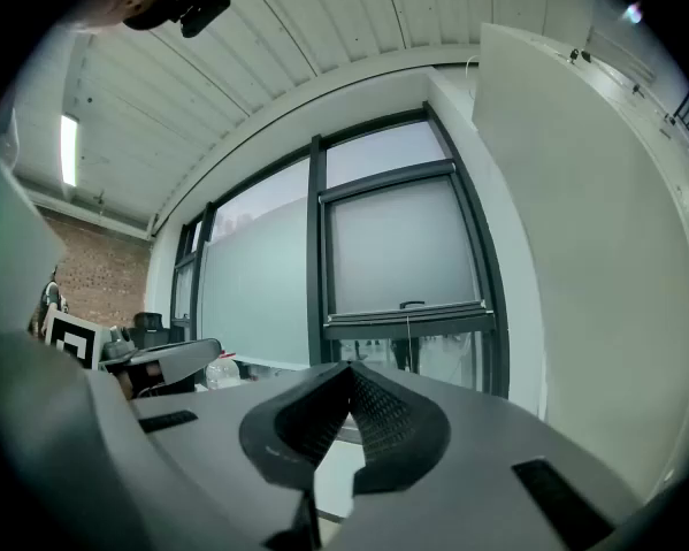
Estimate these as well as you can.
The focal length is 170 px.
What's the distance to pixel (232, 214) from the camera position? (in m) Roughly is fine. Use a full sentence.
Answer:
Measured from the camera, pixel (232, 214) is 1.71 m away.
How far off is pixel (320, 249) from whoever took this picture? (in m) Roughly is fine. Use a full sentence.
Answer:
By my estimate, pixel (320, 249) is 1.02 m from the camera.
I need the actual distance from pixel (451, 226) to pixel (232, 214), not the on-screen one. (in m) Roughly is fine. Use a full sentence.
Answer:
The real-world distance between pixel (451, 226) and pixel (232, 214) is approximately 2.07 m.
Checking: how far is pixel (397, 171) from my camera right now? (in m) Roughly is fine. Use a full sentence.
Answer:
The distance between the camera and pixel (397, 171) comes out to 0.91 m.
Which has more distance from the camera: pixel (360, 278) or pixel (376, 154)? Use a full sentence.
Answer:
Between pixel (376, 154) and pixel (360, 278), the one lying at greater depth is pixel (376, 154).
What's the straight distance from pixel (376, 154) over to pixel (320, 298)? (in m) Roughly is fine. Use a full sentence.
Answer:
Pixel (320, 298) lies at a distance from pixel (376, 154) of about 1.13 m.
Length of the straight line joining pixel (320, 249) and pixel (397, 171)? (in m) Roughly is fine. Use a full sentence.
Answer:
Taking depth into account, pixel (320, 249) and pixel (397, 171) are 0.65 m apart.
What is the distance between the camera and pixel (451, 226)? (in m) Roughly is fine. Use a full sentence.
Answer:
The z-distance from the camera to pixel (451, 226) is 0.84 m.
